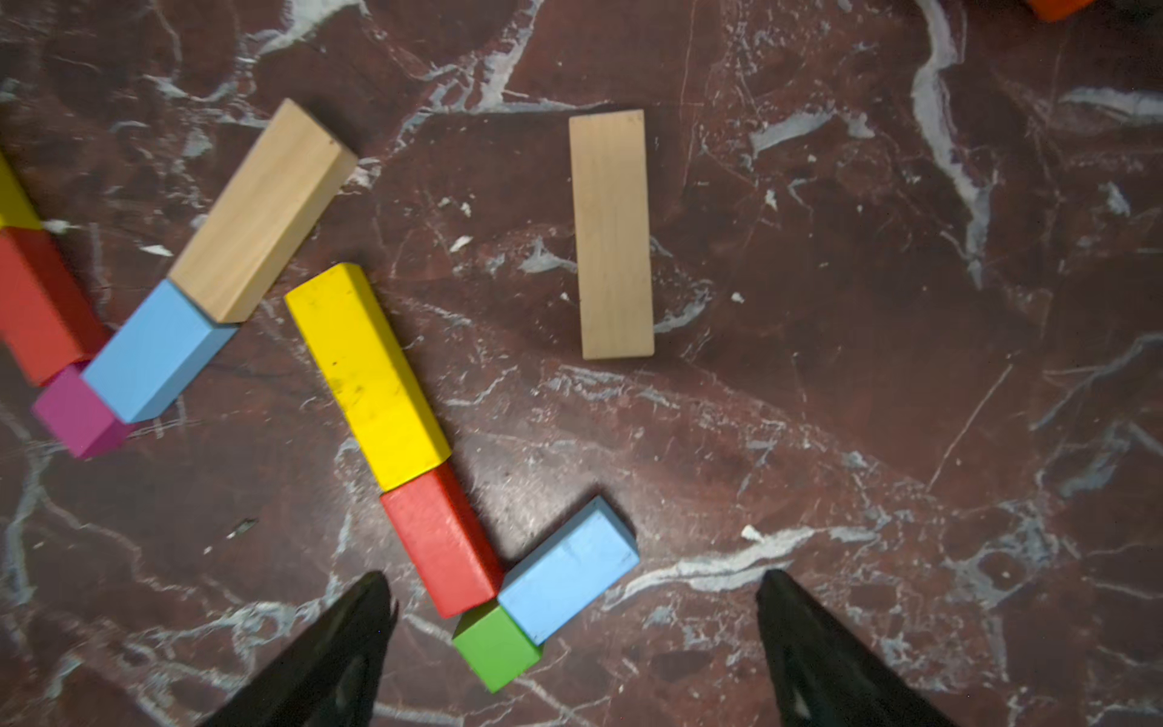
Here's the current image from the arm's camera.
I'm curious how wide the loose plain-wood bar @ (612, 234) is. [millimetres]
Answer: 30
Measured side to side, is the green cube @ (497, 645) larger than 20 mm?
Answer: Yep
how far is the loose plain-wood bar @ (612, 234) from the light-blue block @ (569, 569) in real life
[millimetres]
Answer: 135
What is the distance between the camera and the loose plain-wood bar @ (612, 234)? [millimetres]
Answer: 165
